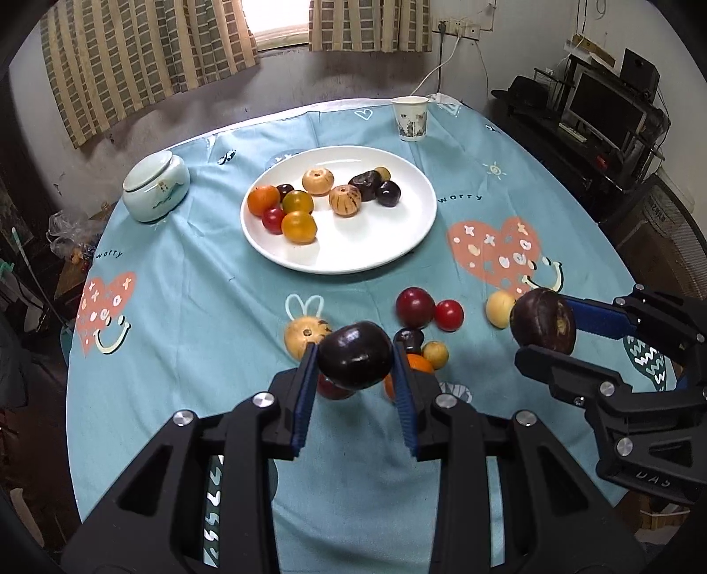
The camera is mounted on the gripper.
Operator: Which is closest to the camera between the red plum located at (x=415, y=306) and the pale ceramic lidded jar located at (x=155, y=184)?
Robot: The red plum is the nearer one.
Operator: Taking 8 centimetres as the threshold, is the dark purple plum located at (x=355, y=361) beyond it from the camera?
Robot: yes
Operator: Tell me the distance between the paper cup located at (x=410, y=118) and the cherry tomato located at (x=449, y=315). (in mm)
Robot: Looks like 377 millimetres.
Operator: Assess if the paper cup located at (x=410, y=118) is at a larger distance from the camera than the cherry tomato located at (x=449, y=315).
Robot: yes
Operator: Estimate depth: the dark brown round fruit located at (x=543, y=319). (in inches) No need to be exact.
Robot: It's about 4 inches away.
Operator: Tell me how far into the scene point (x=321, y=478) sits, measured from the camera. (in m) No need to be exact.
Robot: Point (x=321, y=478) sits about 0.19 metres away.
